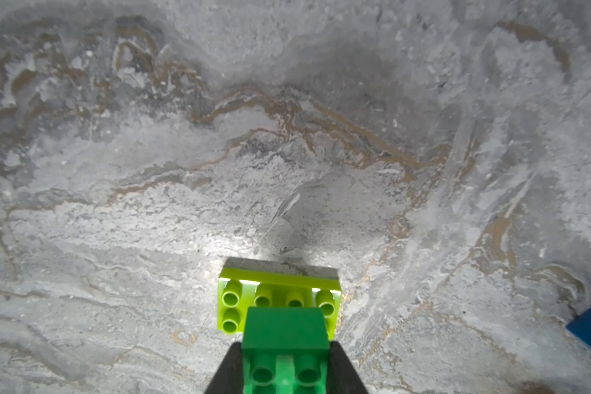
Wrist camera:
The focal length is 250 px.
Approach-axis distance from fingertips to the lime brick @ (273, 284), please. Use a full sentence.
In the pointing direction, the distance still to close between the jaws and the lime brick @ (273, 284) is 0.035 m.
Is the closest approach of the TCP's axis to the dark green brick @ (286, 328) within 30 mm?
yes
